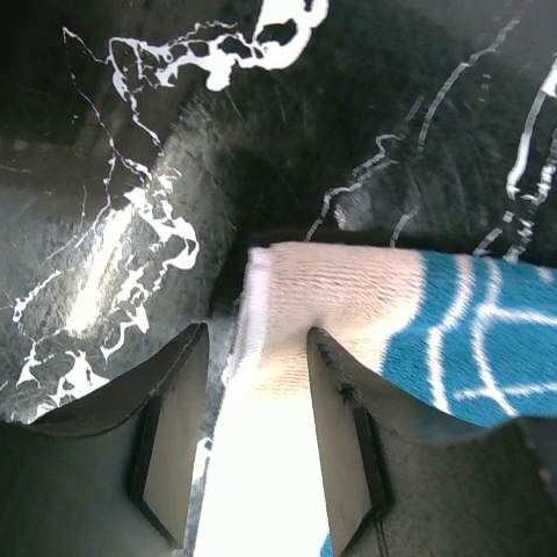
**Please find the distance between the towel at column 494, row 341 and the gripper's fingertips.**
Roughly 3.2 inches.

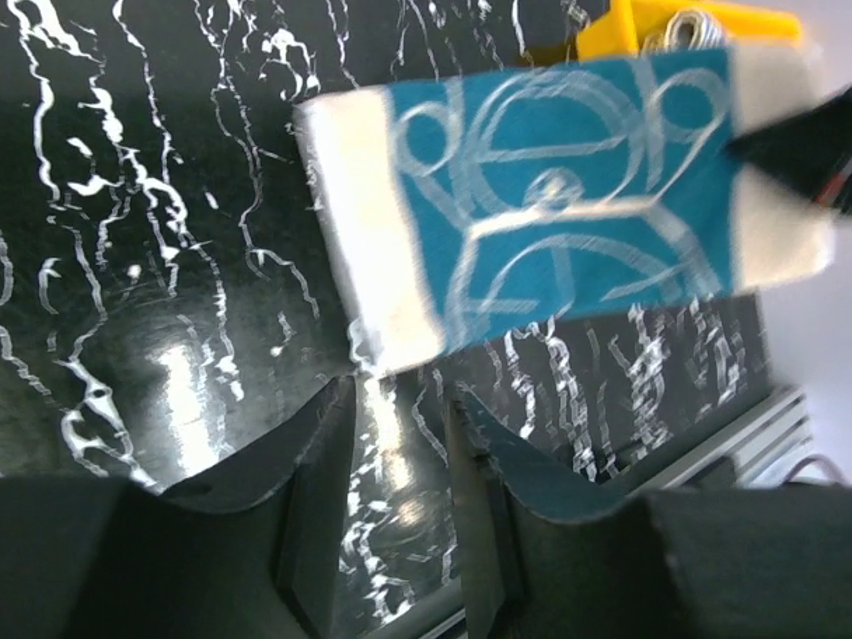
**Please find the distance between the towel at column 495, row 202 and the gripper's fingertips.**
Roughly 10.1 inches.

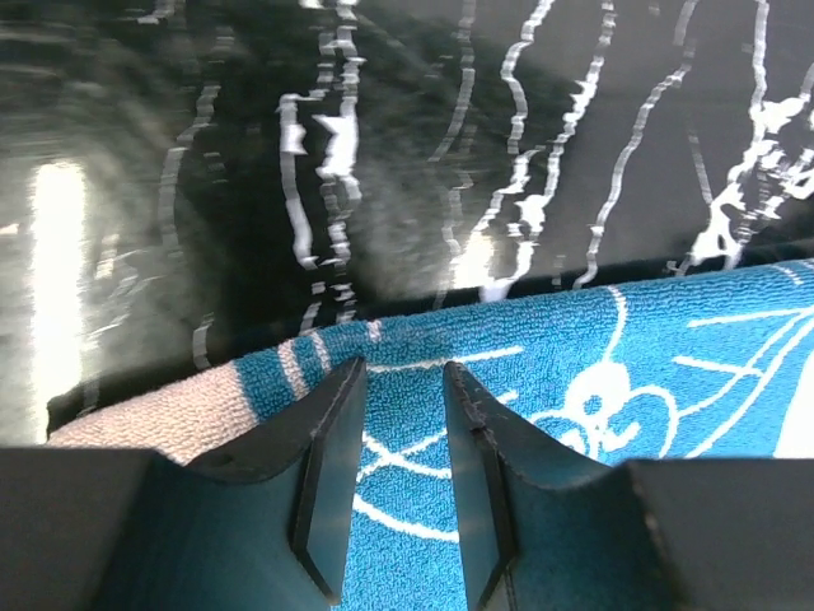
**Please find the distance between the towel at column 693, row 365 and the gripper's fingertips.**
Roughly 5.1 inches.

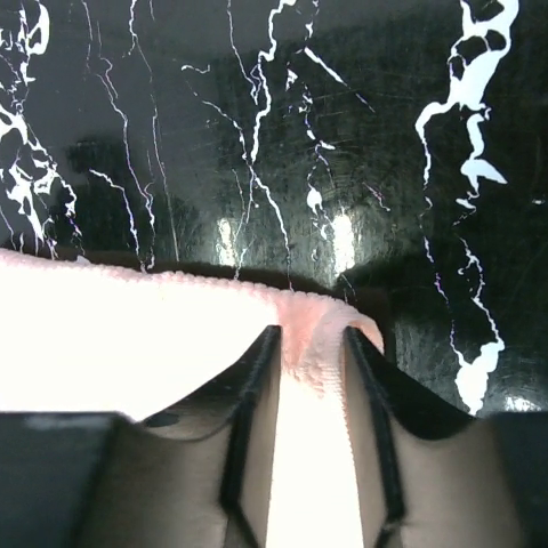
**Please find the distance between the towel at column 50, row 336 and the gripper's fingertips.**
Roughly 5.5 inches.

